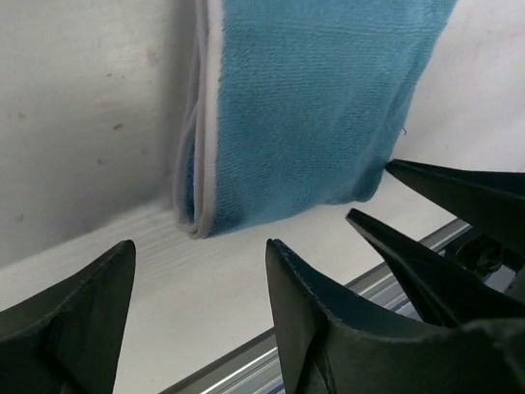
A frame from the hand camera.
Prompt: i need the depth for the blue towel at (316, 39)
In cm, please.
Response: 14.3cm.

Prompt: Hey, is the hand aimed at the blue towel to within about 3.6cm?
Response: Nope.

